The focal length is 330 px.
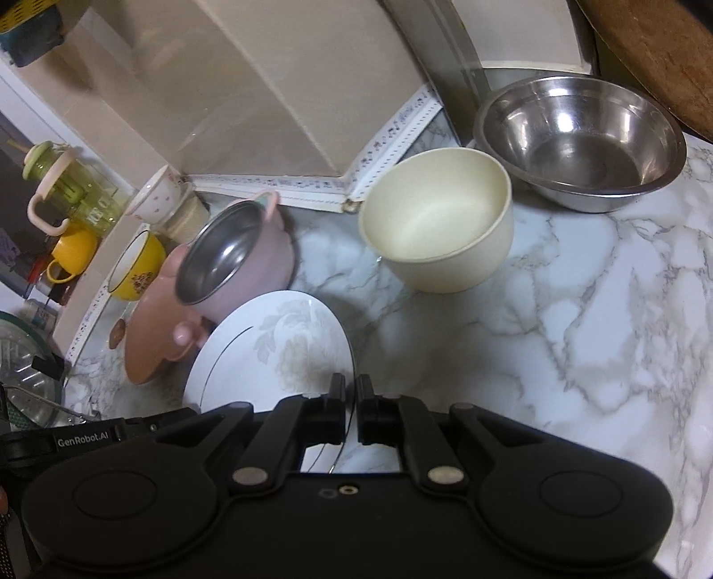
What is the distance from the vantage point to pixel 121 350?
0.49 metres

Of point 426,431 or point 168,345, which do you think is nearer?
point 426,431

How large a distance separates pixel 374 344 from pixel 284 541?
0.683 feet

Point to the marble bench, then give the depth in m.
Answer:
[602, 339], 0.161 m

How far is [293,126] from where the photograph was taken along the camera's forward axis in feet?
0.69

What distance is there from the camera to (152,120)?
35.9 centimetres

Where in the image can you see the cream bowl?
(439, 232)

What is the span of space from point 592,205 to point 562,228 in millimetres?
36

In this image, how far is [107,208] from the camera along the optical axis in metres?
0.49

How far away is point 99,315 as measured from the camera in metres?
0.52

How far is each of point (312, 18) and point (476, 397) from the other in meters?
0.29

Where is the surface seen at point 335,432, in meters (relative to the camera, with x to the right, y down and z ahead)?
(-0.004, 0.040, 0.095)

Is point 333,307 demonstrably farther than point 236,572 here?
Yes

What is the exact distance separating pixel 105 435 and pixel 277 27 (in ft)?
0.89

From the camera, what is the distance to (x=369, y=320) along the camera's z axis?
26.0cm

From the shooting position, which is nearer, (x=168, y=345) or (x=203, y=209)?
(x=168, y=345)

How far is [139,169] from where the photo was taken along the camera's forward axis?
49.9cm

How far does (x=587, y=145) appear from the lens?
0.22 m

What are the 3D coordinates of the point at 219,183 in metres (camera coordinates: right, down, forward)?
(-0.192, -0.175, 0.442)
